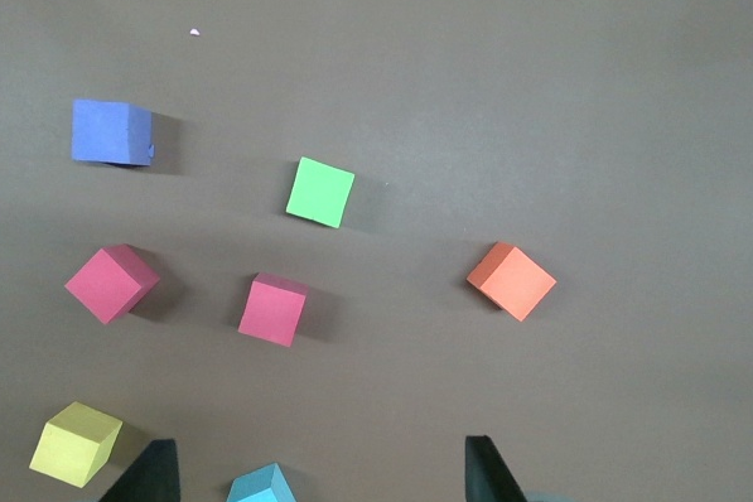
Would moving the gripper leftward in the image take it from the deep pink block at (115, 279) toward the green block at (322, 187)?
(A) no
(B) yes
A
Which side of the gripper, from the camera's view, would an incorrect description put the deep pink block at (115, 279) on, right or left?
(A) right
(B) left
A
